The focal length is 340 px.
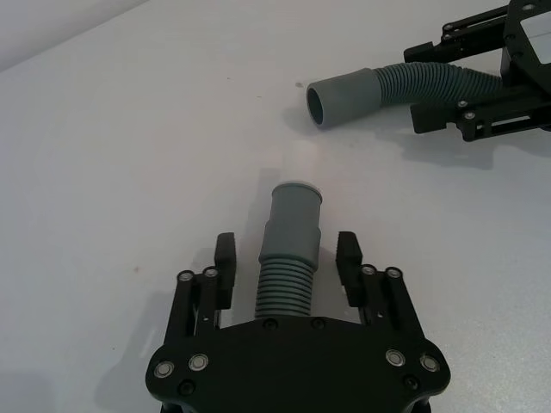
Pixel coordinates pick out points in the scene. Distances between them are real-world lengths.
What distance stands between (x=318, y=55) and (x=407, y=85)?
72 millimetres

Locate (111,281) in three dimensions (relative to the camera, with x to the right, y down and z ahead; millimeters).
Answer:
(-60, 27, 123)

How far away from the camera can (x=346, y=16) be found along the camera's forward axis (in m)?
0.26

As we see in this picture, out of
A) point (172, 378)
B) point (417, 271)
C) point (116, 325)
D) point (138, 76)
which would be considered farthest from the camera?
point (138, 76)

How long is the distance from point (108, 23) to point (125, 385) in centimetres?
20.3

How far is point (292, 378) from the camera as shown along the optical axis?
8.3cm

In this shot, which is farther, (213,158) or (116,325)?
(213,158)

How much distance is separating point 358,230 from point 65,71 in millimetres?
171

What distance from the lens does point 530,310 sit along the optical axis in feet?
0.49

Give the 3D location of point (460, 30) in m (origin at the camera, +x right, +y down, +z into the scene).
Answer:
(0.106, -0.101, 0.192)

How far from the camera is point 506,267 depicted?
15.8cm

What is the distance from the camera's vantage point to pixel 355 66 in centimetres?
22.5

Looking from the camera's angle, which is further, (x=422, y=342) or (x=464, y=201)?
(x=464, y=201)

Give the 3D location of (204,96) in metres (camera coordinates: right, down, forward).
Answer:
(-0.038, -0.061, 0.184)

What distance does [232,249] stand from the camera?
13.8cm

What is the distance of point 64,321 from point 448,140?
0.693ft

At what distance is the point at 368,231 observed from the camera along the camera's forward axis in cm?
15.5

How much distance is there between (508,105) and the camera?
0.15 metres

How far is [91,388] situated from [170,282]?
0.132ft

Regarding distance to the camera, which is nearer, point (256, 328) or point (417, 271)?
point (256, 328)

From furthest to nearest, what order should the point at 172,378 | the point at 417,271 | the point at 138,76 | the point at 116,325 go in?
the point at 138,76
the point at 417,271
the point at 116,325
the point at 172,378

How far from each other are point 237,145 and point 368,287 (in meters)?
0.09

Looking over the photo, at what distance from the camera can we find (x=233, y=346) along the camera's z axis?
0.301ft
